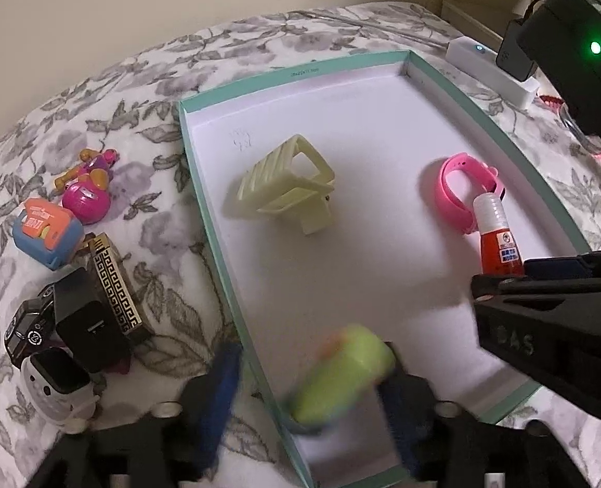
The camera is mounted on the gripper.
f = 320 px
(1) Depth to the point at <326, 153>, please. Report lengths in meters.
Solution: 0.233 metres
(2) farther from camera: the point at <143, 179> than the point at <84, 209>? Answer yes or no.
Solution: yes
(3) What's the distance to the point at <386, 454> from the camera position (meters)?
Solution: 0.135 metres
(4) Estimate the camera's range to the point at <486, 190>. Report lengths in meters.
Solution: 0.206 metres
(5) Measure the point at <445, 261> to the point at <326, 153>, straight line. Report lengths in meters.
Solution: 0.116 metres
